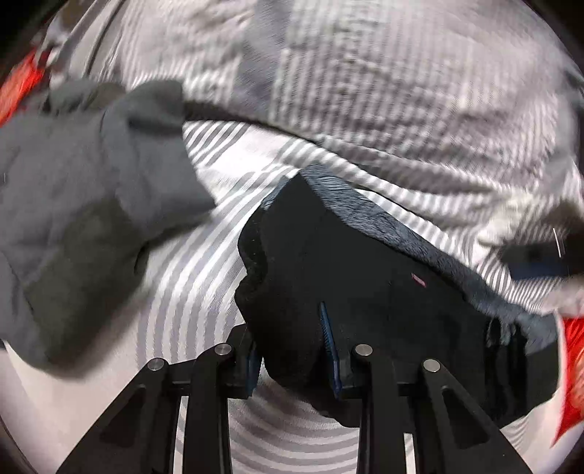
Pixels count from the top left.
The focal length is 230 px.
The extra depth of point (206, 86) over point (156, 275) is 93 millimetres.
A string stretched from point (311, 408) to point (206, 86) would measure 365 millimetres.
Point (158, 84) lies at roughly 149 millimetres from the camera.
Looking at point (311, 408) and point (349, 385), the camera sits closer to point (349, 385).
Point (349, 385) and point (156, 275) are 144 millimetres apart.
